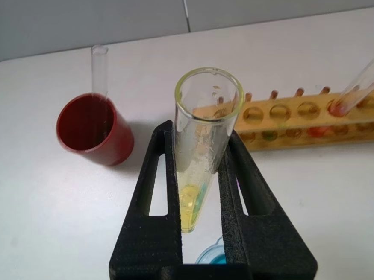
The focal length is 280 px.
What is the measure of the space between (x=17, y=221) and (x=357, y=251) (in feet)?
1.531

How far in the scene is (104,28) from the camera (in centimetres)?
45.8

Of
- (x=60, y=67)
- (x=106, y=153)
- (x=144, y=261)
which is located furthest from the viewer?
(x=60, y=67)

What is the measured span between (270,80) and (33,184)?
0.404m

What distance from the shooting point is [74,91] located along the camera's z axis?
473 millimetres

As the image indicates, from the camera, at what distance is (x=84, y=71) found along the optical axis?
48.5 centimetres

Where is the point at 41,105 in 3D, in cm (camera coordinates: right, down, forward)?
(-25.9, -6.1, 47.3)

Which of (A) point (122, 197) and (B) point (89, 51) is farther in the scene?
(B) point (89, 51)

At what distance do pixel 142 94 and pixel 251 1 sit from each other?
21.8cm

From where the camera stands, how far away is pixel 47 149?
44.1 cm

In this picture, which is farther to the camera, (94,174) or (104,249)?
(94,174)

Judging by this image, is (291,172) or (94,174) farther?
(94,174)

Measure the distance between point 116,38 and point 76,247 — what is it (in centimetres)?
34.9

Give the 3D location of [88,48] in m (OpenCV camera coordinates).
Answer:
(-0.184, -0.170, 0.501)

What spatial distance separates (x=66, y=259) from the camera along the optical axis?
0.376m

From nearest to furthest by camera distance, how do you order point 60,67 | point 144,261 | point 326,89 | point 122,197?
point 144,261, point 326,89, point 122,197, point 60,67

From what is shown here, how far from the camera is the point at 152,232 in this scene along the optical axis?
0.253ft

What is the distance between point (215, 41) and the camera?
46.5 cm

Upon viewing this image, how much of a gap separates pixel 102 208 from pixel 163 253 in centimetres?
35.0

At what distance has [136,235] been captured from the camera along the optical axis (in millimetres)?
76

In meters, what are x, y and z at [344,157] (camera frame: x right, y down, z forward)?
(0.208, 0.023, 0.374)

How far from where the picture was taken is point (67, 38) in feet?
1.565

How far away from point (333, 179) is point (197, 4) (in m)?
0.314
